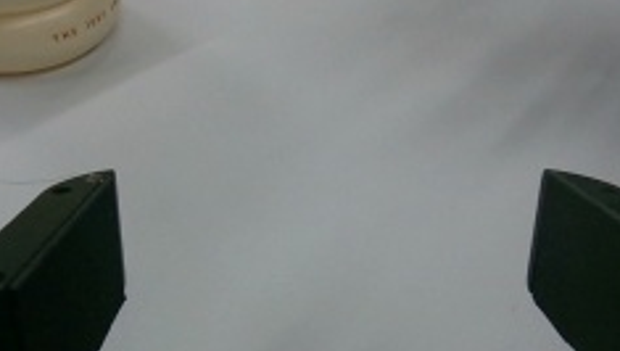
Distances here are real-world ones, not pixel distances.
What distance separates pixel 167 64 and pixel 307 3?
0.351 ft

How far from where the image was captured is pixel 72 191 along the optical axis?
0.09m

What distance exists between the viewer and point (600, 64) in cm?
34.9

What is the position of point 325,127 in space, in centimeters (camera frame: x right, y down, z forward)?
(0.7, -2.3, 27.3)

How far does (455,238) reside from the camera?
9.27 inches

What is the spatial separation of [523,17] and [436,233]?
8.29 inches

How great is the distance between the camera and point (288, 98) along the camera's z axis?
28.4 centimetres

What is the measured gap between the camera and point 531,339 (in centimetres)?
20.8

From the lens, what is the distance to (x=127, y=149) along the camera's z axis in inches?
9.57

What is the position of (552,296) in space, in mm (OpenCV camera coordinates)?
(42, 21, 101)

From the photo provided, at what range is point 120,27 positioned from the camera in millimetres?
306

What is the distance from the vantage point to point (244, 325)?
193 millimetres

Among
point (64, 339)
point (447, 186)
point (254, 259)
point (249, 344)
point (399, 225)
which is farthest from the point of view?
point (447, 186)

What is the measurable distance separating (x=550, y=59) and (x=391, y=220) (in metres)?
0.18

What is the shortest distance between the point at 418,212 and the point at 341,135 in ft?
0.17

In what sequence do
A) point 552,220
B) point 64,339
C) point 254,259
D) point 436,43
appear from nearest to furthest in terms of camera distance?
point 64,339, point 552,220, point 254,259, point 436,43

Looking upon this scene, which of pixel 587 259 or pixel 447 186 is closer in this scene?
pixel 587 259

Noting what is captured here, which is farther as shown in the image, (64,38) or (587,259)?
(64,38)

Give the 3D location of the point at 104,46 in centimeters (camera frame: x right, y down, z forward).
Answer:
(-10.7, -6.7, 29.2)

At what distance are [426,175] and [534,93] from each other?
0.10 metres

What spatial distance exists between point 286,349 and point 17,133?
14.9 centimetres

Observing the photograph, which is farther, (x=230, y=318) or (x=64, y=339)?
(x=230, y=318)

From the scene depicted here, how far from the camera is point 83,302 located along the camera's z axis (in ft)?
0.26
